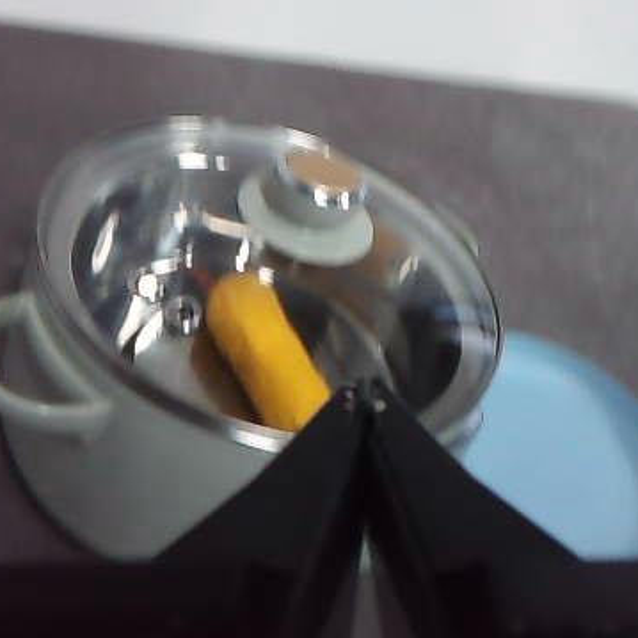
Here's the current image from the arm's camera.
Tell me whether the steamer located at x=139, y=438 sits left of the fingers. Yes.
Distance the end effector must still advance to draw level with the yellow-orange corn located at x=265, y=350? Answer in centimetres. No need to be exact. 27 centimetres.
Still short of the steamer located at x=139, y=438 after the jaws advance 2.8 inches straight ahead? Yes.
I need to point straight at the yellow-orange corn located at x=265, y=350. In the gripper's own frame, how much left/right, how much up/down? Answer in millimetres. 52 millimetres to the left, then 133 millimetres down.
